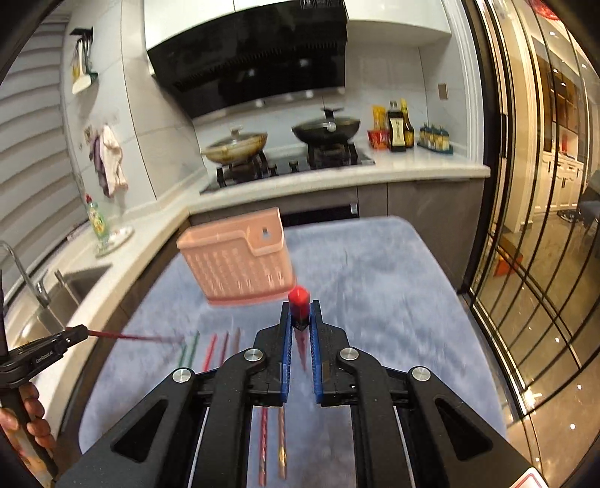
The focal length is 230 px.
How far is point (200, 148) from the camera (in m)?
1.257
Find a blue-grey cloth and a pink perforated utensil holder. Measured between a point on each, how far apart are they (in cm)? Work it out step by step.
Blue-grey cloth: pixel (375, 280), depth ≈ 40.9 cm
Pink perforated utensil holder: pixel (238, 258), depth ≈ 36.9 cm
Gap across the image ≈ 24.2 cm
Depth gap = 40.9 - 36.9 = 4.0 cm
Total distance = √(gap across the image² + depth gap²) = √(24.2² + 4.0²) = 24.5 cm
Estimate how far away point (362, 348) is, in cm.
29.8
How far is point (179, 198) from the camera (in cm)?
96.8
